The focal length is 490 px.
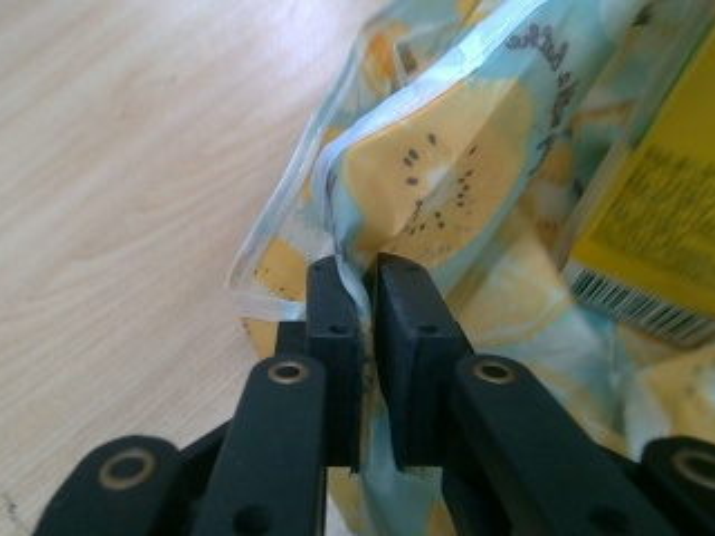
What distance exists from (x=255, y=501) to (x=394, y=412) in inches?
1.57

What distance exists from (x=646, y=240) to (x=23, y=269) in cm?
21.3

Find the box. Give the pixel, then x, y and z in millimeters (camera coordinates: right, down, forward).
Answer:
[700, 188], at (69, -16, 105)

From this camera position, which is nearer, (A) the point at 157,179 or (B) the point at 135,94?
(A) the point at 157,179

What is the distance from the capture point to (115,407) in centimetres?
15.5

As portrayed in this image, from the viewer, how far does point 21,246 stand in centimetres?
18.9

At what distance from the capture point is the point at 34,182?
0.669ft

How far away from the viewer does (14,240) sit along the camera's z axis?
0.190 m

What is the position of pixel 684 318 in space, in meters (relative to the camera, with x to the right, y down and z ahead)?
(0.084, 0.013, 0.133)

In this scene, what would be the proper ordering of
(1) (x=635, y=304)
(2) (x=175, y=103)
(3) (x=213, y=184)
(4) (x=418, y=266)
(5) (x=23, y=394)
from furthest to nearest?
1. (2) (x=175, y=103)
2. (3) (x=213, y=184)
3. (5) (x=23, y=394)
4. (1) (x=635, y=304)
5. (4) (x=418, y=266)

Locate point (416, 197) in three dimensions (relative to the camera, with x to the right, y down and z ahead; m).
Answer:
(0.012, -0.014, 0.100)

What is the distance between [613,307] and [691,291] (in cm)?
1.7

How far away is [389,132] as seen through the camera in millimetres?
97

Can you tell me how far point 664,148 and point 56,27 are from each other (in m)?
0.293

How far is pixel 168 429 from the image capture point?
15.1 cm

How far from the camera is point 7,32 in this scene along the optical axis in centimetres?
25.6

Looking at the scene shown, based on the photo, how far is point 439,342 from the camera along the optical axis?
7.7 cm

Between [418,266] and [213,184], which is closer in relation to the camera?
[418,266]
